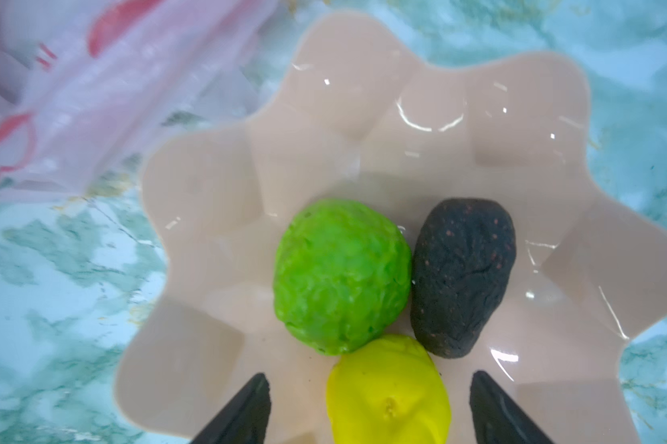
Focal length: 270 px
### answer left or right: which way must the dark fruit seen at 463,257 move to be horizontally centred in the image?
left

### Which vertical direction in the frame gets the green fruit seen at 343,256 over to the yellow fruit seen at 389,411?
down

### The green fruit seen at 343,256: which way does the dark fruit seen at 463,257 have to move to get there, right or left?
left

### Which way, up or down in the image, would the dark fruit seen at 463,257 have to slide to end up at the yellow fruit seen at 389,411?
down

